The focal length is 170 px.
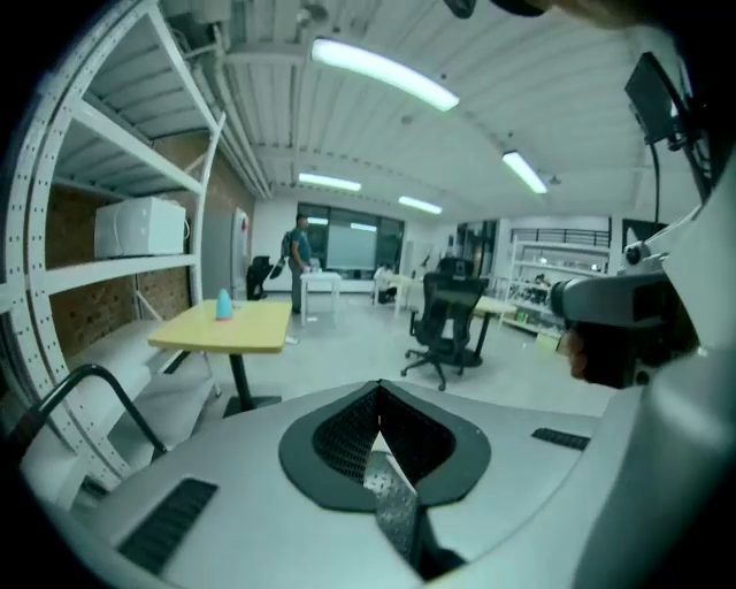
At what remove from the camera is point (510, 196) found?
9.926 feet

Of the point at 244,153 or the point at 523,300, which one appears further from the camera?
the point at 523,300

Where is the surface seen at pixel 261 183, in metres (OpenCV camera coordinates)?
(-2.394, -2.382, 2.992)

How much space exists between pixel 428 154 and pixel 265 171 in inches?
136.38

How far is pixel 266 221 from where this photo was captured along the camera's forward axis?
406.2 centimetres

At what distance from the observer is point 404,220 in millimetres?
5744

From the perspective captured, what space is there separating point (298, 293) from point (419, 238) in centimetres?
469.6

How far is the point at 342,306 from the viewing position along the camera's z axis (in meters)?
3.957

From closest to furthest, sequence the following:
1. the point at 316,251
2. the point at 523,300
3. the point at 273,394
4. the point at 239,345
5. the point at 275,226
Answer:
the point at 239,345
the point at 273,394
the point at 523,300
the point at 275,226
the point at 316,251

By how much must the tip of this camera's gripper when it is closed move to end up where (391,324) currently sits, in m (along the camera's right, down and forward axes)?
(0.315, 0.493, 2.967)

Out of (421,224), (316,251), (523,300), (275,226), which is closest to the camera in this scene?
(523,300)

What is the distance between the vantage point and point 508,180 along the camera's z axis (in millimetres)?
2453

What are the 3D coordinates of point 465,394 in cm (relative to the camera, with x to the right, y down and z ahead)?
(84.0, 91.5, 136.9)

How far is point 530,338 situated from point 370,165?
462.7 cm

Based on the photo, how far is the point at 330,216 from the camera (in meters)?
4.857

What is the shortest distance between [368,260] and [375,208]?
1.678 m

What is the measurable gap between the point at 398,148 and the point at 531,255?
393.6 cm

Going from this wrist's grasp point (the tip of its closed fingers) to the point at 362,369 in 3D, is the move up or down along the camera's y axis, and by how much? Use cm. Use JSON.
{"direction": "down", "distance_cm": 71.6}

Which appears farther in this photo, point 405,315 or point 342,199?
point 342,199

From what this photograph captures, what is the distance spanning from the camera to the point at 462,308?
1382 mm

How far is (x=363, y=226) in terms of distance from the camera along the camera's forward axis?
5.331m

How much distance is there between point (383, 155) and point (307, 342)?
3.270m

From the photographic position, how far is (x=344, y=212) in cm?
498.4

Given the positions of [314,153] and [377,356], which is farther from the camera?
[314,153]

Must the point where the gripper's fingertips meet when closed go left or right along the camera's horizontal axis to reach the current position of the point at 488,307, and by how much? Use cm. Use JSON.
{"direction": "right", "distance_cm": 113.0}

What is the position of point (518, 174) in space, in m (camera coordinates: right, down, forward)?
(2.527, -2.107, 2.160)

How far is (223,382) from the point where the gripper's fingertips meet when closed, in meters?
1.812
